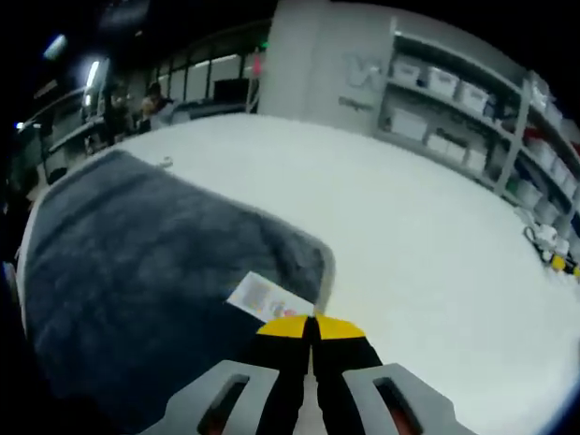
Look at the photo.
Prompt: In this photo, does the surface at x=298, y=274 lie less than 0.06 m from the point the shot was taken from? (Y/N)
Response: N.

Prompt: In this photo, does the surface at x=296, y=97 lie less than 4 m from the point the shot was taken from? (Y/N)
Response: Y.

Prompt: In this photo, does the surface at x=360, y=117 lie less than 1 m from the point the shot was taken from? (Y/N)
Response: N.

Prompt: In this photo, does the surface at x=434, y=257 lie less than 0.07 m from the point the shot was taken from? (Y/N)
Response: N.

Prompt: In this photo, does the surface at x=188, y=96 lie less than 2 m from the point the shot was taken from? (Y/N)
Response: N.

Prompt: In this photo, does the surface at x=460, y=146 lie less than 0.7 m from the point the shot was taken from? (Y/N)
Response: N.

